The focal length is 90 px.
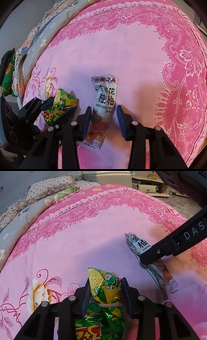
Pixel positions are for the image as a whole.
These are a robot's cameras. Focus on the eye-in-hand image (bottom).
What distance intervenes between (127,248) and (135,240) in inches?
0.92

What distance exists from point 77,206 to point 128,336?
0.394m

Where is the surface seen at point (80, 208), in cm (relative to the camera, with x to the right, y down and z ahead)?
(-8.2, -16.6, 30.0)

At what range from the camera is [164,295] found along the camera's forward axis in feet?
0.354

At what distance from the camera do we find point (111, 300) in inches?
3.48

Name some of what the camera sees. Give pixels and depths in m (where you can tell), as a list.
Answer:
- spotted pillow [50,187]: 0.872 m
- grey quilt [7,233]
- pink bedspread [91,236]: 0.199 m

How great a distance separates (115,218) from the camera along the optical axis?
226mm

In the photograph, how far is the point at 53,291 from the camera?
0.424ft

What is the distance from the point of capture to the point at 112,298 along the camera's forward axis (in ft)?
0.294

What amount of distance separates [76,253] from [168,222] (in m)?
0.236

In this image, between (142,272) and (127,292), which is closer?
(127,292)

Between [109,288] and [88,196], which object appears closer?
[109,288]

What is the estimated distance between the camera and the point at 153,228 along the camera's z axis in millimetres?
186

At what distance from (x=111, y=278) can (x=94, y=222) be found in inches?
6.68

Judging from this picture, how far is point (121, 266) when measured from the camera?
0.490ft

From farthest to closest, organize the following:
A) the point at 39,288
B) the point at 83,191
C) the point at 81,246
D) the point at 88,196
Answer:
1. the point at 83,191
2. the point at 88,196
3. the point at 81,246
4. the point at 39,288

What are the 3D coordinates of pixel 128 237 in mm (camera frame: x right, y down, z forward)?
(42, -31, 155)

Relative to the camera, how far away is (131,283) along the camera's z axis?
0.425ft
